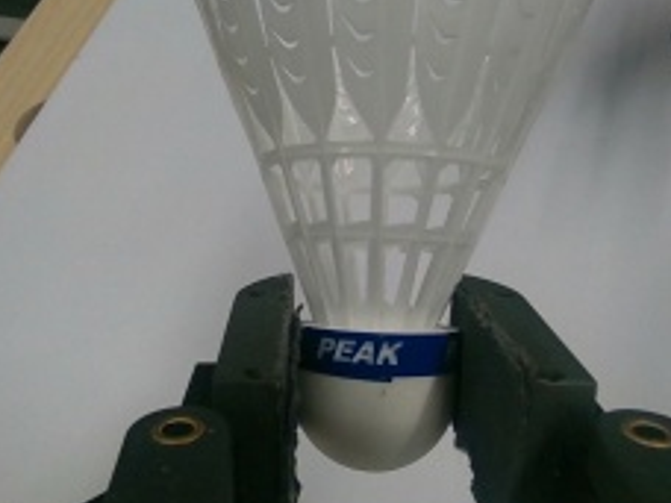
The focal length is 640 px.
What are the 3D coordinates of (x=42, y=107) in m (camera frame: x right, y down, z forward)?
(-0.221, -0.109, 0.482)

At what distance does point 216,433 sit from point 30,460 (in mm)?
322

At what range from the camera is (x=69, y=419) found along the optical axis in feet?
1.131

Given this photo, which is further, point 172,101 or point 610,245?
point 172,101

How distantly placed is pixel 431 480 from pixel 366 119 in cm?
25.9

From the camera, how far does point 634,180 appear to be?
36.6 cm

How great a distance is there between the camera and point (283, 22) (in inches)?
2.95

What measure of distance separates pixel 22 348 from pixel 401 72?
14.44 inches

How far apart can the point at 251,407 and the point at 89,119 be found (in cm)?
44.5

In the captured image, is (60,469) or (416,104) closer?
(416,104)

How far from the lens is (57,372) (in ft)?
1.186

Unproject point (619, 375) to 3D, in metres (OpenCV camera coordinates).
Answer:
(0.138, 0.060, 0.311)

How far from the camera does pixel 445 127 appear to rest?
7.6 cm

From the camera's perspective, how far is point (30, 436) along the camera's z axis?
34.3cm

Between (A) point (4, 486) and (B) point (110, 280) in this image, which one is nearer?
(A) point (4, 486)

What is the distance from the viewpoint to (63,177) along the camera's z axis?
0.441 m

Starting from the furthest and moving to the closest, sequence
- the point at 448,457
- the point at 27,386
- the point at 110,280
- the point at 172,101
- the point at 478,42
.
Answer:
the point at 172,101
the point at 110,280
the point at 27,386
the point at 448,457
the point at 478,42

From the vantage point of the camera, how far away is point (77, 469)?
329 millimetres

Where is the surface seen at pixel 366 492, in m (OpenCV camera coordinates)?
(0.015, 0.116, 0.300)

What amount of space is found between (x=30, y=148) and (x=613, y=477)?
0.478m

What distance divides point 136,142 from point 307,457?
25.6cm

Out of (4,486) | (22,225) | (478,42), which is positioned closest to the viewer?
(478,42)

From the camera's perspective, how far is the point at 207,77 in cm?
47.0
